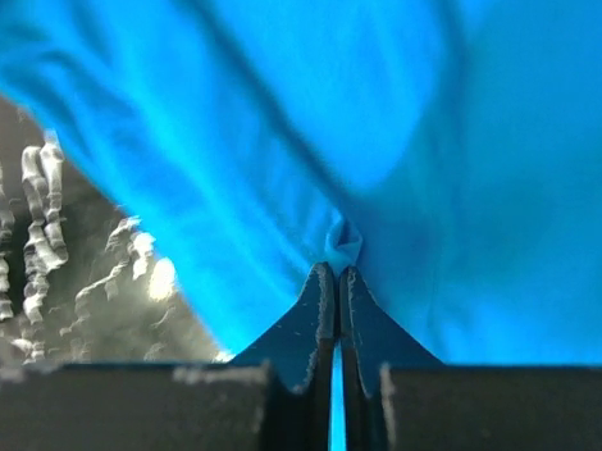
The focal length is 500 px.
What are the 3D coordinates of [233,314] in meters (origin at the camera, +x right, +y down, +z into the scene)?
(-0.026, 0.035, 0.205)

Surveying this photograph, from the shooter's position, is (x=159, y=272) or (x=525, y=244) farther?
(x=159, y=272)

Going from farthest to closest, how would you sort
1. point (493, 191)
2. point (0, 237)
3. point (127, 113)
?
1. point (0, 237)
2. point (127, 113)
3. point (493, 191)

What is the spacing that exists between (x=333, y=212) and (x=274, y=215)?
0.061 feet

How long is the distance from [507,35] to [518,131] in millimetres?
23

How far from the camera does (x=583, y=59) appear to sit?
107 mm

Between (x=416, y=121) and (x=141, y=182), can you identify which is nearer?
(x=416, y=121)

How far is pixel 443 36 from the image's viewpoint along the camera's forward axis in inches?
4.76

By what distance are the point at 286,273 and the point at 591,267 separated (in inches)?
3.49

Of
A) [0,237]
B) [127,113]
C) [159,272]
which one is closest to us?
[127,113]

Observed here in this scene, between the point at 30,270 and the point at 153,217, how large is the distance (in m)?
0.15

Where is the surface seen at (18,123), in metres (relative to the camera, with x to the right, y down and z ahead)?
(-0.141, -0.051, 0.261)

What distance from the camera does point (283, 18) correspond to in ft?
0.48

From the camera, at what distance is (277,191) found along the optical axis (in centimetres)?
15.6

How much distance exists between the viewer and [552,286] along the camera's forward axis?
5.02 inches

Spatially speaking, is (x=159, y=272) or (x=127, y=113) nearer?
(x=127, y=113)

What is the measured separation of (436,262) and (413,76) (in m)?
0.05

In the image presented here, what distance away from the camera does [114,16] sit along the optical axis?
0.17m

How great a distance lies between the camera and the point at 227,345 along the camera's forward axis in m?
0.21

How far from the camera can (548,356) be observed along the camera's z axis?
13.4 cm

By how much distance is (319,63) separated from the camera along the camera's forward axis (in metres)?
0.14

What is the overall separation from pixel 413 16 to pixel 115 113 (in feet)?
0.41

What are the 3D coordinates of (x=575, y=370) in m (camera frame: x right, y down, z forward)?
(0.019, 0.010, 0.033)
